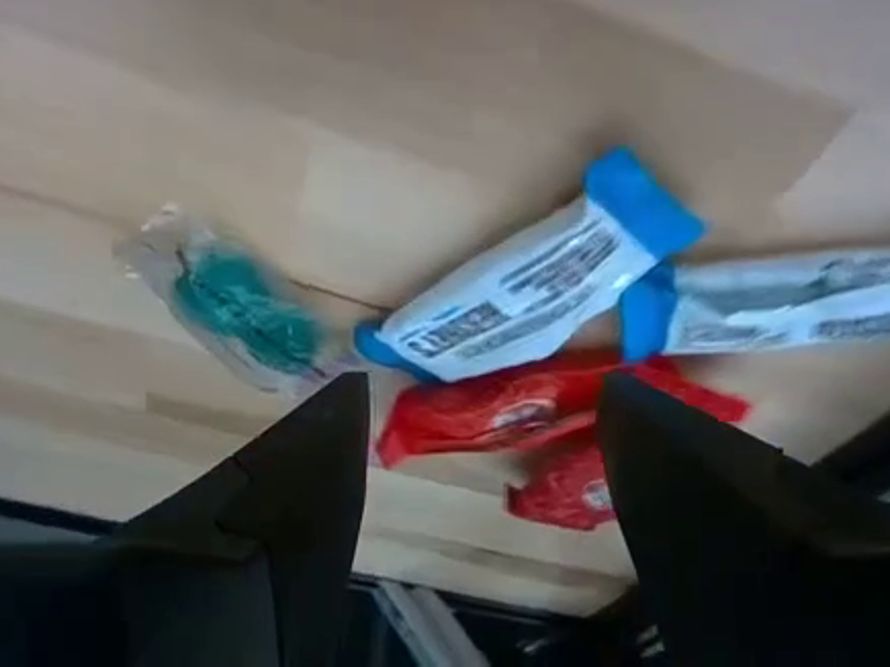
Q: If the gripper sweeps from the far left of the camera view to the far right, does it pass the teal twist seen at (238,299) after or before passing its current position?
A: before
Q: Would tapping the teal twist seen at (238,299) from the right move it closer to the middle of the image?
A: no
